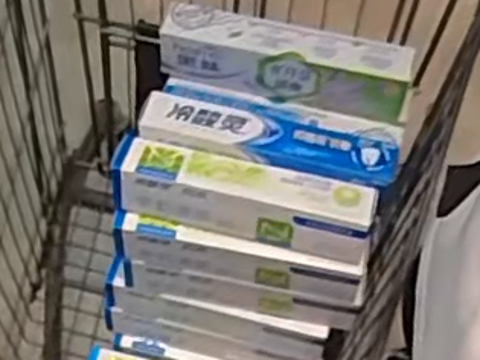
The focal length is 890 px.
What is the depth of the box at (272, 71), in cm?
80.8
